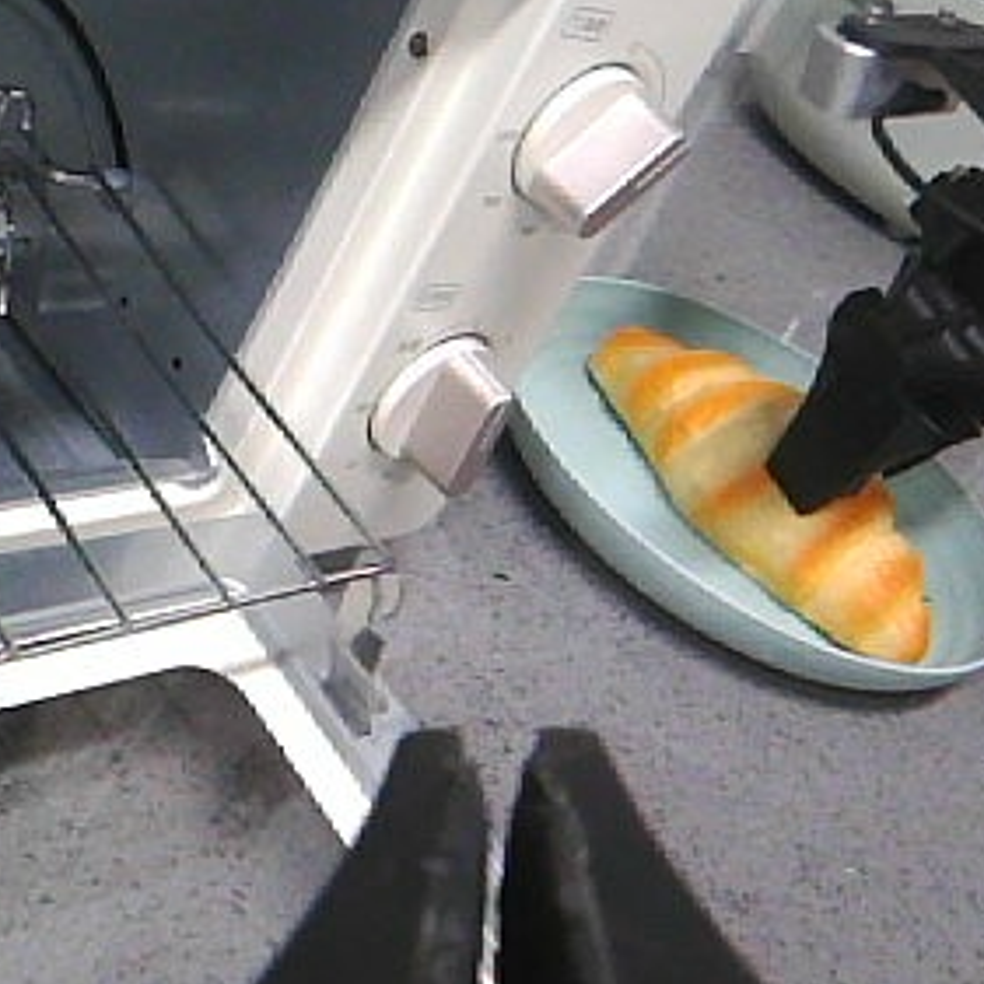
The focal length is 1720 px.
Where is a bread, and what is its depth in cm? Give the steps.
Position in the image: (702, 418)
Edge pixels: (616, 329), (930, 643)
Apparent size = √((930 − 616)² + (643 − 329)²) = 444 px
Actual size ≈ 15.4 cm
Depth = focal length × actual size ÷ apparent size = 1720 × 15.4 ÷ 444 = 59.7 cm
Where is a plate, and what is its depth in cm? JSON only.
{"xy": [758, 628], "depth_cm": 49.2}
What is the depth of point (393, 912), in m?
0.087
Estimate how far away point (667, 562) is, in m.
0.492
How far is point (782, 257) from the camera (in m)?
0.763
